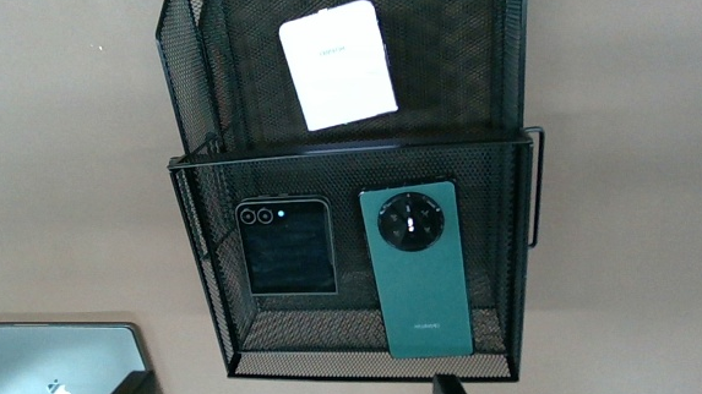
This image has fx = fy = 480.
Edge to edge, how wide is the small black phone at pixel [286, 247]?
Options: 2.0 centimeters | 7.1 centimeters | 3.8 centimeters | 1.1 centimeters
7.1 centimeters
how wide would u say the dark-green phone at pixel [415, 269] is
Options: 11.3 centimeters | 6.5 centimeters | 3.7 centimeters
6.5 centimeters
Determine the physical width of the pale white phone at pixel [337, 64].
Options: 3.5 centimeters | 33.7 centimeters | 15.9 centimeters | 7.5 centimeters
7.5 centimeters
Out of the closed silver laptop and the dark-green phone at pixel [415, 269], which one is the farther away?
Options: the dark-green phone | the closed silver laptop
the closed silver laptop
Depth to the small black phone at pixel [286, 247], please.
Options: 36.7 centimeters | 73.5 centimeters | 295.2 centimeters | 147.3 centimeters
36.7 centimeters
